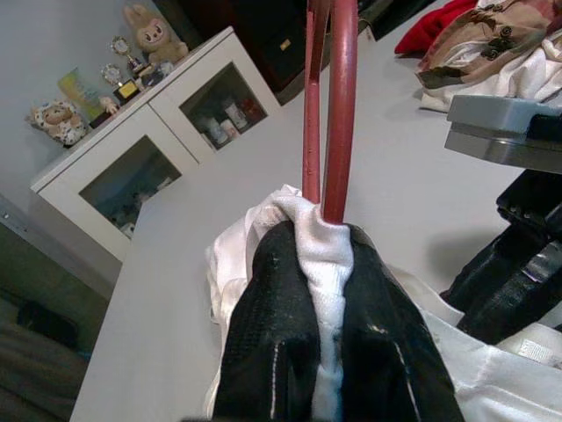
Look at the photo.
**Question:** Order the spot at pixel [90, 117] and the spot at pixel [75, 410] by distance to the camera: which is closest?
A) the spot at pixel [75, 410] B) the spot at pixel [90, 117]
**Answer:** A) the spot at pixel [75, 410]

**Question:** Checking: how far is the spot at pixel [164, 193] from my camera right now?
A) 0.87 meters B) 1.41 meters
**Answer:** A) 0.87 meters

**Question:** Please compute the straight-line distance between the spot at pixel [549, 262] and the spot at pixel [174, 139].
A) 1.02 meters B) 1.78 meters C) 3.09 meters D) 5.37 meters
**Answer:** A) 1.02 meters

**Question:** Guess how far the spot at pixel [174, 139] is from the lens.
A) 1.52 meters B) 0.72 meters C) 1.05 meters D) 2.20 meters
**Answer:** C) 1.05 meters

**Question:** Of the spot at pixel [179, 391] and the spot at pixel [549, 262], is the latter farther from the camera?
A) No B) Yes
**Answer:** A) No

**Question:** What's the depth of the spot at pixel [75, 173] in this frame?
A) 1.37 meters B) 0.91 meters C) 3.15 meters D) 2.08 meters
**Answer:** B) 0.91 meters

